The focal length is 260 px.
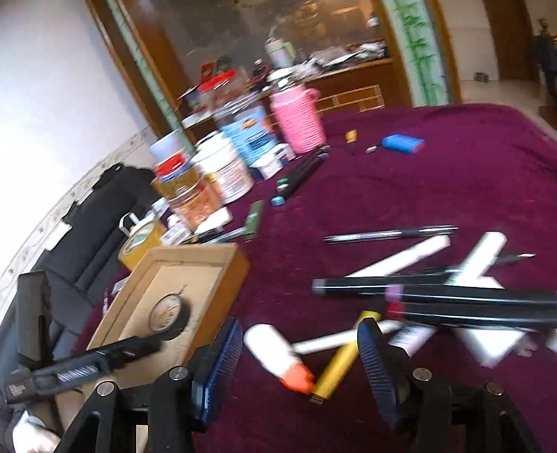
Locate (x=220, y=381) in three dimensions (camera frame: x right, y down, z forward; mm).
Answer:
(-22, 55, 81)

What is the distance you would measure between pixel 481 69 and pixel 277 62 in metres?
3.839

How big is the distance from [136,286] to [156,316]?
92mm

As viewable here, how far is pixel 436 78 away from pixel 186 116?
55.18 inches

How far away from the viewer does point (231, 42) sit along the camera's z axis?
121.5cm

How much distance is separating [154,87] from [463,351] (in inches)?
76.78

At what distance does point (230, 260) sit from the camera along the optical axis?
0.284 metres

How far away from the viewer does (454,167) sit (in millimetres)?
323

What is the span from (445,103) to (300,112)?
107.9 centimetres

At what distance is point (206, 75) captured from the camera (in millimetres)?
1233

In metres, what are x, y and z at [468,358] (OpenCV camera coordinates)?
(0.143, 0.097, 0.140)

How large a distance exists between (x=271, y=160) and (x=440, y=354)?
0.445 metres

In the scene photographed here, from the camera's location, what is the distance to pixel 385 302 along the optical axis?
21.2 centimetres

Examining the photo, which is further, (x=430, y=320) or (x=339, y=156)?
(x=339, y=156)

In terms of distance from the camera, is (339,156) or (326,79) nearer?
(339,156)

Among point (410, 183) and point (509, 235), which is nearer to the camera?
point (509, 235)

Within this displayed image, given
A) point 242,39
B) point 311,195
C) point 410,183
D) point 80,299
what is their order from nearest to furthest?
1. point 410,183
2. point 311,195
3. point 80,299
4. point 242,39

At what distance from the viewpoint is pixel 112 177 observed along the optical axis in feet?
4.355

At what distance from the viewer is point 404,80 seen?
955 millimetres

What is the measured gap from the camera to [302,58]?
114.6 centimetres

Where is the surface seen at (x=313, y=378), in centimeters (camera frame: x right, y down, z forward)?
(2.7, 12.3, 18.6)

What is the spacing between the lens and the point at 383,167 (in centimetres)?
39.2

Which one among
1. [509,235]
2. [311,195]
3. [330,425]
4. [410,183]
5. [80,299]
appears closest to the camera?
[330,425]
